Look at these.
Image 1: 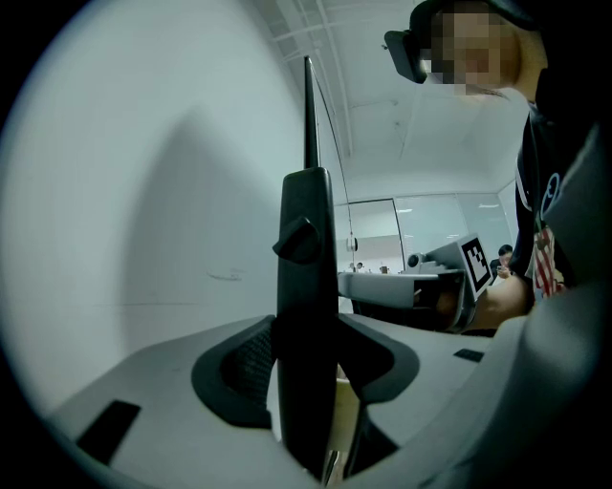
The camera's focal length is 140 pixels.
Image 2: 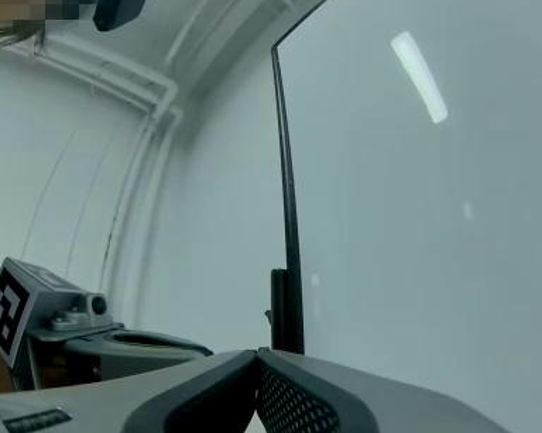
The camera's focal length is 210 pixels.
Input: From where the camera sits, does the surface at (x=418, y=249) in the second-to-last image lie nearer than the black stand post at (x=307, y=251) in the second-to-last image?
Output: nope
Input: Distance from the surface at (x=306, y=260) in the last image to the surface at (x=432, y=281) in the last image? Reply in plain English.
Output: Just about 0.13m.
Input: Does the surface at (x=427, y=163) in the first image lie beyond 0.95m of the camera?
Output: yep
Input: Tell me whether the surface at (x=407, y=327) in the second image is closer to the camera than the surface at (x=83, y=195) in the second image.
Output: yep
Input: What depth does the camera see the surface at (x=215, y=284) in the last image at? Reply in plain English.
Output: About 0.87m from the camera.
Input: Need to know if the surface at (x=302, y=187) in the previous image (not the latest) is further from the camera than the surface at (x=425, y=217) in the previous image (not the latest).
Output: nope
